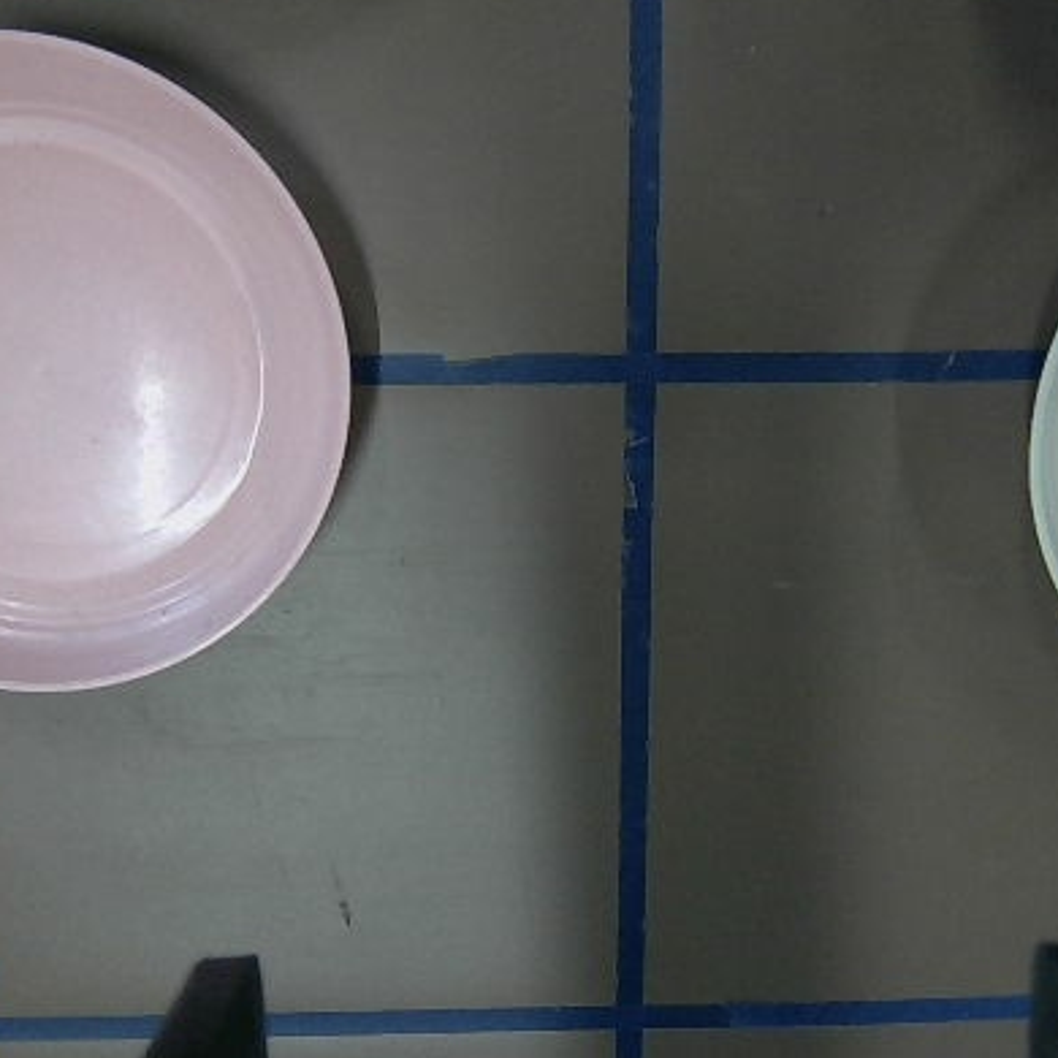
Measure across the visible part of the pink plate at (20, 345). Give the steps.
Actual size ~ 20.1 cm
Opposite edges: (16, 33), (16, 687)
Size in the image = 687 - 33 = 654 px
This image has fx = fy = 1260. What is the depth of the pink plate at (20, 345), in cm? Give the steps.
Depth = focal length * actual size / size in the image = 1260 * 20.1 / 654 = 38.7 cm
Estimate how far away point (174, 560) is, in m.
0.41
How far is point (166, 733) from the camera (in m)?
0.44
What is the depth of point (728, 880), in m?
0.46
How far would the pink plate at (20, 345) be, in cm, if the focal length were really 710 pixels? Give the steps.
Depth = focal length * actual size / size in the image = 710 * 20.1 / 654 = 21.8 cm
